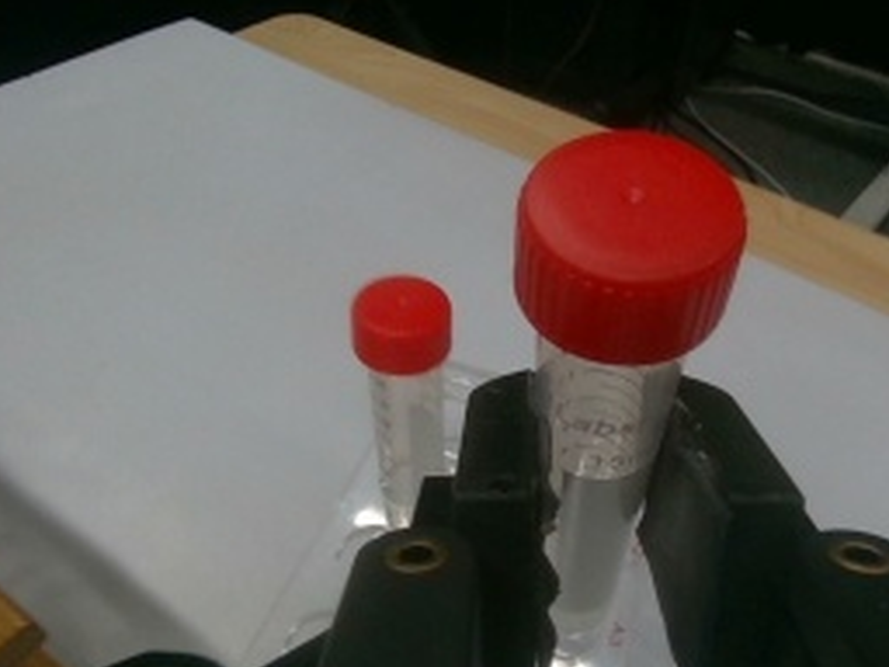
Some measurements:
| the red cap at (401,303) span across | 20 millimetres. |
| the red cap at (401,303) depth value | 155 millimetres. |
